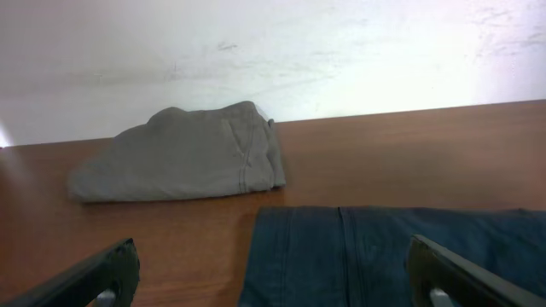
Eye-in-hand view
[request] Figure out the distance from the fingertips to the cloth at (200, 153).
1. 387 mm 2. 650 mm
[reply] 1
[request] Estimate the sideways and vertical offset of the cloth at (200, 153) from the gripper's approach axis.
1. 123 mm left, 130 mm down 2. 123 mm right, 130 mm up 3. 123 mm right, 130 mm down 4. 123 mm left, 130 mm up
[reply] 1
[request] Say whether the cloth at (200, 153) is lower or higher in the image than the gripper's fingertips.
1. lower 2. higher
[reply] 2
